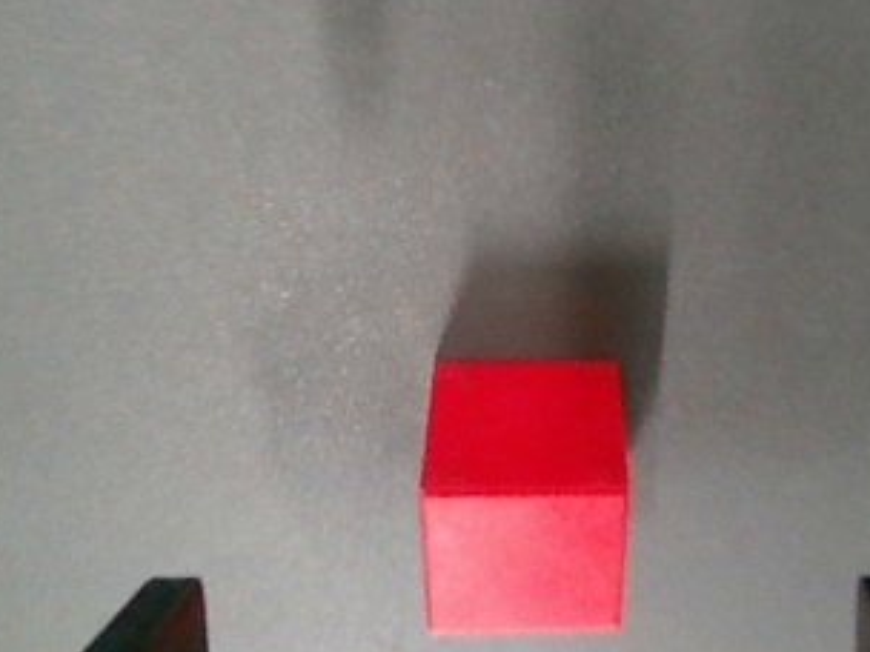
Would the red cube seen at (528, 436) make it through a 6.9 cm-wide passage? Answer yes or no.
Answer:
yes
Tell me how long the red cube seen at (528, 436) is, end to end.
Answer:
4.7 cm
